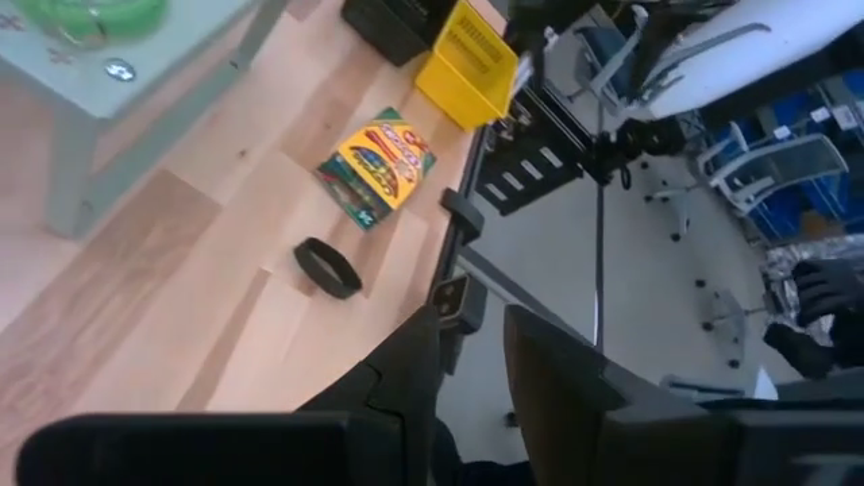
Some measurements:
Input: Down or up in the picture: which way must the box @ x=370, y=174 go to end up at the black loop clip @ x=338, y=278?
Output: down
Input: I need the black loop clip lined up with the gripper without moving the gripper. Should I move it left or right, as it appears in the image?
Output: right
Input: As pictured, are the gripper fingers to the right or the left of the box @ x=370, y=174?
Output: right
